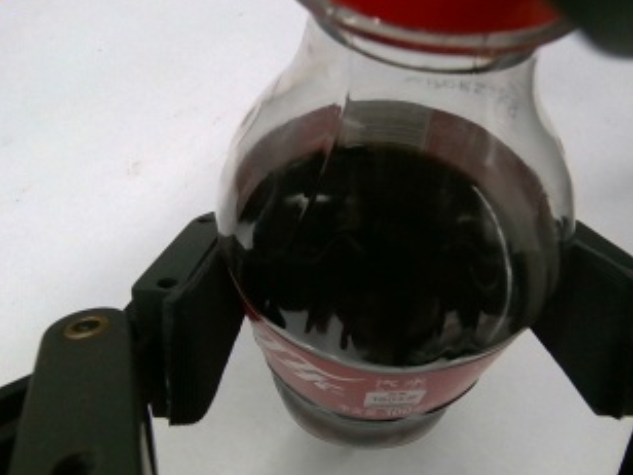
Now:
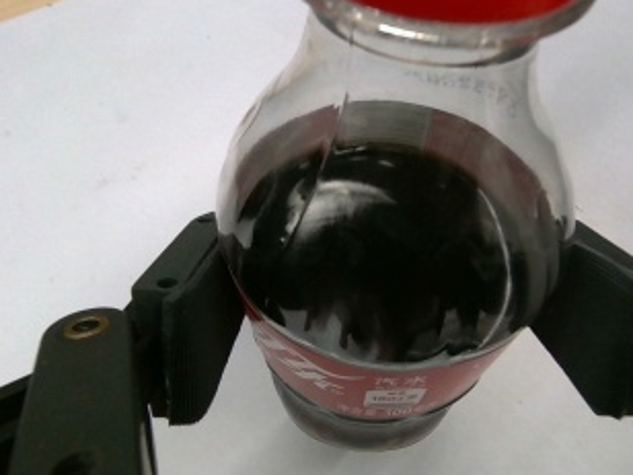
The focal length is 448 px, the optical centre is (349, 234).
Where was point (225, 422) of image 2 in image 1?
hidden
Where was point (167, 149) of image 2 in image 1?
[54, 168]
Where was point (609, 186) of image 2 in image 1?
hidden
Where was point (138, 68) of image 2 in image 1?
[25, 89]
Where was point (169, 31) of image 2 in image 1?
[59, 48]
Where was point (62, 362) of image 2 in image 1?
on the gripper
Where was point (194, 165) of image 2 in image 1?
[82, 182]
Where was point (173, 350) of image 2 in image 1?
on the gripper
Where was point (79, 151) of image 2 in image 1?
out of view
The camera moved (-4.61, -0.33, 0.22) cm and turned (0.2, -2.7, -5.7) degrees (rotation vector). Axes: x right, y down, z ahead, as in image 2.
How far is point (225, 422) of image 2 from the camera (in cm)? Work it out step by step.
In image 1: hidden, so can't triangulate
Estimated depth ≈ 18.0 cm
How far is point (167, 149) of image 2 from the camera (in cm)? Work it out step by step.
In image 1: (54, 168)
Lens distortion: small
Without the rotation = (54, 168) rotated by (-0.2, 2.7, 5.7) degrees = (91, 144)
Parallax in x = 91 - 167 = -76 px
Pixels from centre = 91 - 349 = -258 px
Depth = (focal length · move right - pixels from centre · move ahead) / parallax = (448 · (-4.61) - (-258) · 0.22) / (-76) = (-2065.28 - (-56.76)) / (-76) = -2008.52 / (-76) = 26.4 cm
